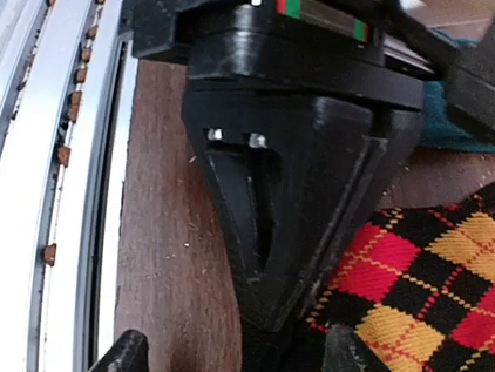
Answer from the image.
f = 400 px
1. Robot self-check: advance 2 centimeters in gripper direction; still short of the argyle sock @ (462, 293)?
Yes.
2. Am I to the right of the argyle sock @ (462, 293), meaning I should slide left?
No.
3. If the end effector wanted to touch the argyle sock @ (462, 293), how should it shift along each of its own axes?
Right 9.2 centimeters / down 2.6 centimeters / forward 3.6 centimeters.
